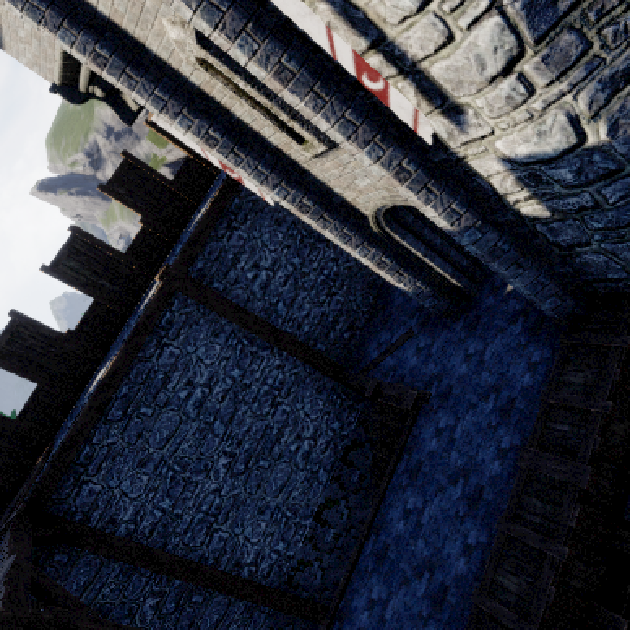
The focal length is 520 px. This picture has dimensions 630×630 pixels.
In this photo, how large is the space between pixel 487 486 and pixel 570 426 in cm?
161

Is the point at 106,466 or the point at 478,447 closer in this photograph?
the point at 478,447

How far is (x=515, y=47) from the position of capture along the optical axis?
4.78 m

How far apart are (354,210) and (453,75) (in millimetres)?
4274

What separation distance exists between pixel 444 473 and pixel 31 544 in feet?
22.7

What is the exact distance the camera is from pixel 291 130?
7.69 metres

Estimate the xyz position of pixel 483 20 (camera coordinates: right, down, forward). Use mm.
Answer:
(1610, -2818, 4642)

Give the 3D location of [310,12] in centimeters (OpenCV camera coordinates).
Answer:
(-3, -309, 504)

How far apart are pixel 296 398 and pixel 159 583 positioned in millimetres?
4664

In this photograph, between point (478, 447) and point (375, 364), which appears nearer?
point (478, 447)

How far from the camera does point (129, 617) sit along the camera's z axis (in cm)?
1128

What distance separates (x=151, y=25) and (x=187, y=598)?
11078 millimetres

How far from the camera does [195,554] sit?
11842mm

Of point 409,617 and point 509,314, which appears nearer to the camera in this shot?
point 409,617

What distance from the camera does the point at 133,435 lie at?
11.2m

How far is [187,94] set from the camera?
26.6ft

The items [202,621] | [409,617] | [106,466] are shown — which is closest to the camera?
[409,617]

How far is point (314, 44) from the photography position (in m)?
5.87

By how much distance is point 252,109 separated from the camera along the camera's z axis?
7535 mm

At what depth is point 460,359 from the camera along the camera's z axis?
10.0 metres

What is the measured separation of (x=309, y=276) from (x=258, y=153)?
4602mm

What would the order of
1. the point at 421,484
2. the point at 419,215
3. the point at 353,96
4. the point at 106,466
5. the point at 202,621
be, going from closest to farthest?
the point at 353,96 → the point at 421,484 → the point at 419,215 → the point at 106,466 → the point at 202,621

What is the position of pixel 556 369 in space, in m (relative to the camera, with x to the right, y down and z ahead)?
(3.82, 0.83, 8.09)
